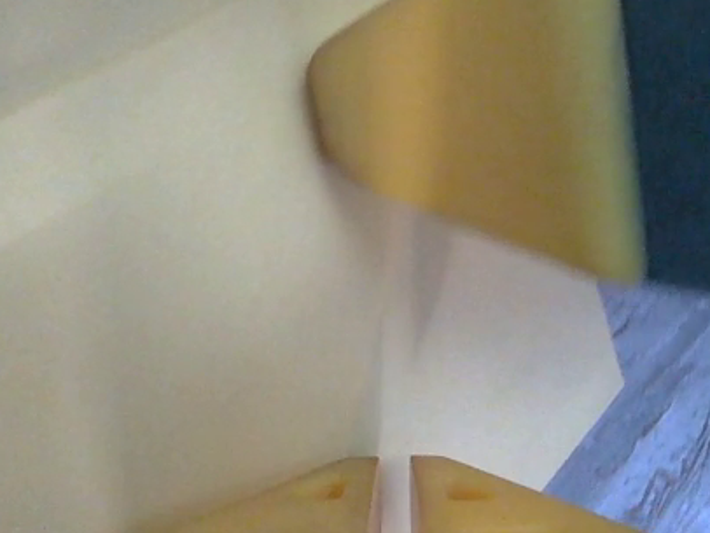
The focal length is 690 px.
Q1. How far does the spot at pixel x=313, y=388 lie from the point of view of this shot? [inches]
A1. 3.5 in.

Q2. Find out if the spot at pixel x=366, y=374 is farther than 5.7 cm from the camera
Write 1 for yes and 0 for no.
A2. 1

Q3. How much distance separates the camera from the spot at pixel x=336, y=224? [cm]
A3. Somewhere near 8.8 cm.

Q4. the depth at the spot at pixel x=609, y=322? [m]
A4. The spot at pixel x=609, y=322 sits about 0.130 m away.

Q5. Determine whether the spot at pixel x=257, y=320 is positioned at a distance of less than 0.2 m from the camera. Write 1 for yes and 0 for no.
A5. 1

